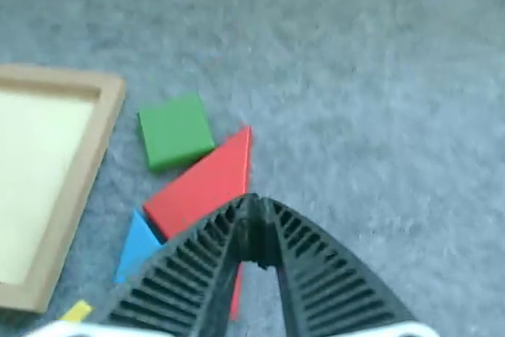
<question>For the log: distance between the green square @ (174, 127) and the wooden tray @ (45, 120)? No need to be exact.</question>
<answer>About 70 millimeters.</answer>
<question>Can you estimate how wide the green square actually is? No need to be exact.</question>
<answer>About 34 millimeters.</answer>
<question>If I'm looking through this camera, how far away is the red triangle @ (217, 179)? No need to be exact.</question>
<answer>About 207 millimeters.</answer>
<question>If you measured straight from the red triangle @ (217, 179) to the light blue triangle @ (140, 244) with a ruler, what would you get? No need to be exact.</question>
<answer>About 45 millimeters.</answer>
